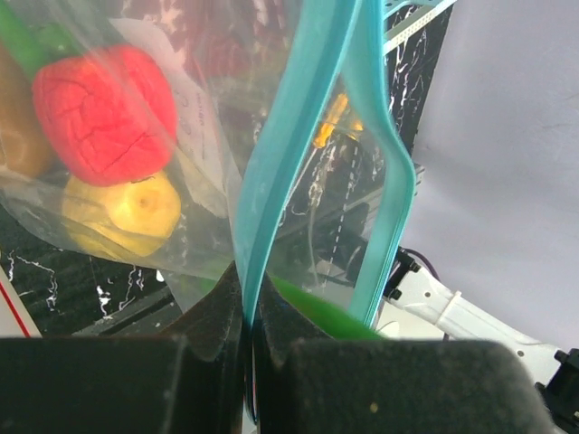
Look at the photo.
How far is point column 431, row 353 from where the picture was taken in cm? A rough figure will do.
3 centimetres
depth from camera for point column 154, row 286
I need it in cm. A rough figure will do.
42 centimetres
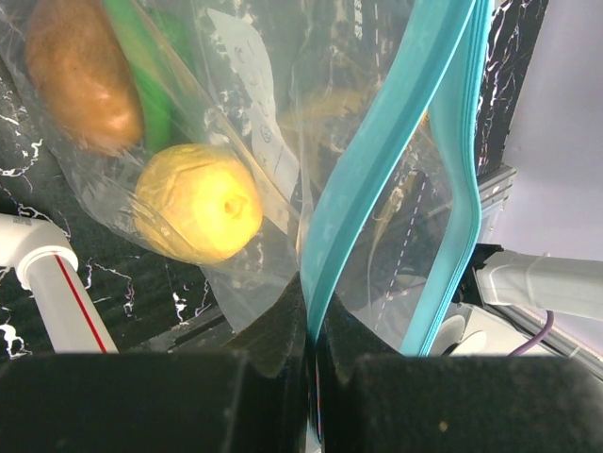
How far is point column 493, row 105 from where the picture was taken in cm? A rough figure will do.
61 centimetres
depth from camera for point column 590, row 244
I need it in cm. A rough figure will do.
70 centimetres
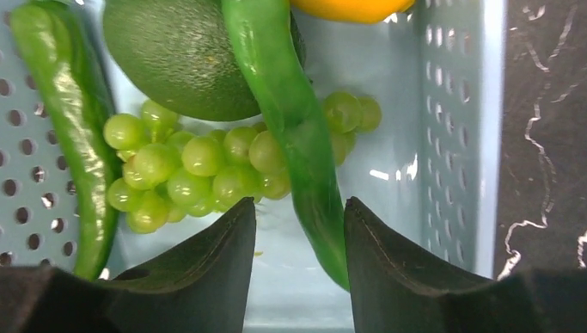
How far is point column 400, row 216 from where the picture was taken in cm? A rough figure will do.
21 centimetres
depth from camera for point column 130, row 239
I need it in cm. A rough figure will do.
25 centimetres
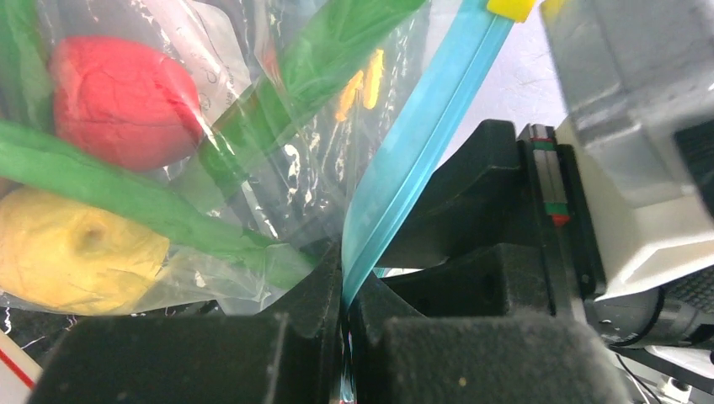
How far is point column 690, row 335 from where the picture was taken in cm? A rough figure will do.
13 centimetres
depth from camera for point column 548, row 238
I need it in cm. A rough figure will do.
10 centimetres
